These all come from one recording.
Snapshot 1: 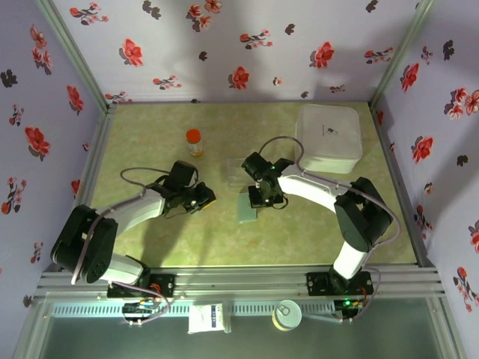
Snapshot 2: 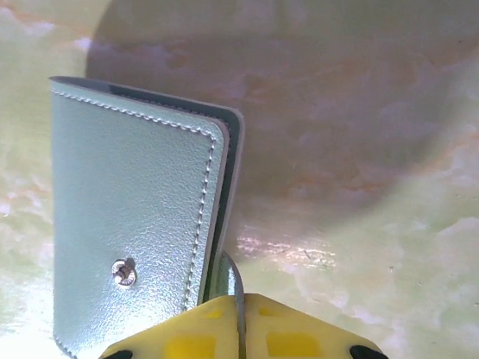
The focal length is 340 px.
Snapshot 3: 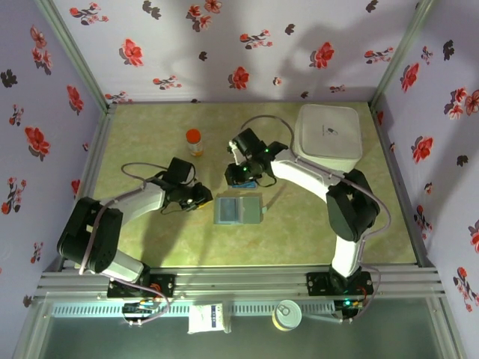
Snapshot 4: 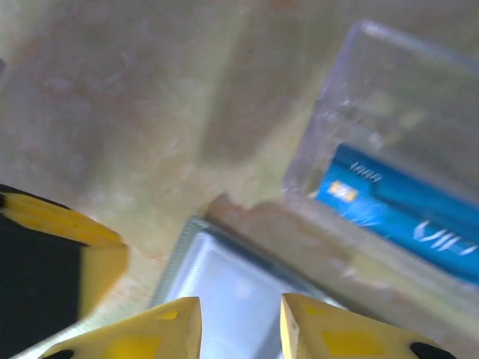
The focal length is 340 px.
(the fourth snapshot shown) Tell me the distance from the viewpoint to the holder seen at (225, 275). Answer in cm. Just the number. 18.9
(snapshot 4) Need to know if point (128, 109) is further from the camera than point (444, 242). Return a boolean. True
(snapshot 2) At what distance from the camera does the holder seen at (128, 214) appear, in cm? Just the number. 10.3
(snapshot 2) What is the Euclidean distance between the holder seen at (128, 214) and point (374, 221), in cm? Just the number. 8.9
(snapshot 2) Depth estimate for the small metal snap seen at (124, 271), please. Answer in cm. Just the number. 10.8
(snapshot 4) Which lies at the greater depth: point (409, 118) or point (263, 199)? point (263, 199)
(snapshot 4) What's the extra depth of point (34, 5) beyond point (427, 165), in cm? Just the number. 9.0
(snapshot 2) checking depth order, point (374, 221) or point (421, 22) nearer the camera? point (421, 22)
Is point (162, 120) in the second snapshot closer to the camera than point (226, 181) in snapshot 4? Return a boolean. True
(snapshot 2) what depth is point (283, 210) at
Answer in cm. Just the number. 13.0
